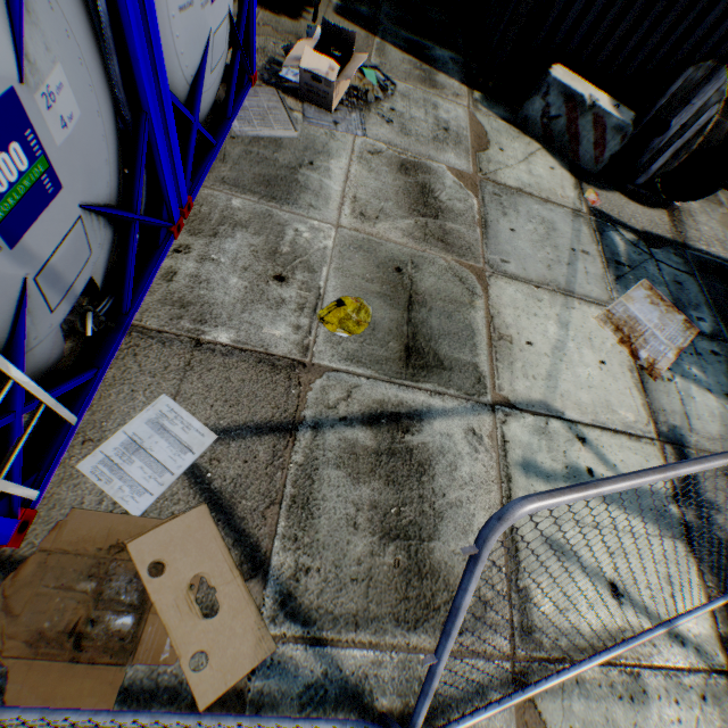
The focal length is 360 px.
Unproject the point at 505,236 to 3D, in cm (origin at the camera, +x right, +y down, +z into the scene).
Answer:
(200, -181, 514)

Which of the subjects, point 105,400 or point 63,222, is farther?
point 105,400

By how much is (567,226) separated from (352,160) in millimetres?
3470

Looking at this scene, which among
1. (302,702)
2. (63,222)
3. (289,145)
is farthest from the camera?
(289,145)

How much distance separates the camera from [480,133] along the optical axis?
6.32 meters

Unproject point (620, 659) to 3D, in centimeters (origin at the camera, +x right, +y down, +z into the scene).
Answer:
(206, 237, 293)

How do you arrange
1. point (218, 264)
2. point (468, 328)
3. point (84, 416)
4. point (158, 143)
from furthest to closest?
1. point (468, 328)
2. point (218, 264)
3. point (158, 143)
4. point (84, 416)

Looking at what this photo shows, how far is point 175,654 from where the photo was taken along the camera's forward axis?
2.23 metres

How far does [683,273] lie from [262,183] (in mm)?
6708

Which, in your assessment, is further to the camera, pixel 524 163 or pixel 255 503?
pixel 524 163

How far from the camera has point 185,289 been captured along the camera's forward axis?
3.39 metres

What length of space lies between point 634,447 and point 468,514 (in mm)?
2267

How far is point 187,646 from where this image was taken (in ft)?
7.41

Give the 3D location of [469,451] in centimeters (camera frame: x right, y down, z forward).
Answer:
(99, 82, 342)

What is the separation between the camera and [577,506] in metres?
3.46

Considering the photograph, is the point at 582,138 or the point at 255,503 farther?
the point at 582,138

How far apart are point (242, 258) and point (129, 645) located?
317 centimetres

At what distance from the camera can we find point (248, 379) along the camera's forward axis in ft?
10.4

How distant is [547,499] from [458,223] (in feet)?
14.3

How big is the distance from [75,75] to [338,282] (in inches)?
96.2

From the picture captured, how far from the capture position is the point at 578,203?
6.13 metres

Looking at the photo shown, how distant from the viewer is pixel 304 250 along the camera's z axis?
13.1 feet

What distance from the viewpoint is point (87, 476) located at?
252 centimetres
